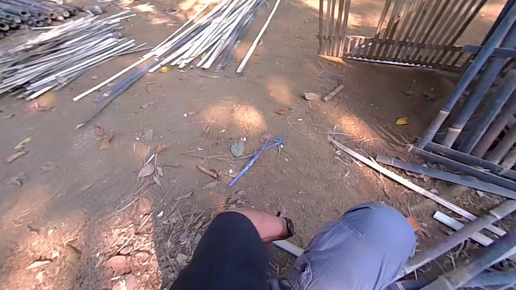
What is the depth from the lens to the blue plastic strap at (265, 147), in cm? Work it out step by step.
Edge pixels: (227, 185), (283, 140)
Actual size across the line of sight ~ 38.0 cm
Apparent size = sqrt((283 - 227)**2 + (185 - 140)**2) = 72 px
Focal length ~ 220 px
Depth = focal length * actual size / apparent size = 220 * 38.0 / 72 = 116.1 cm
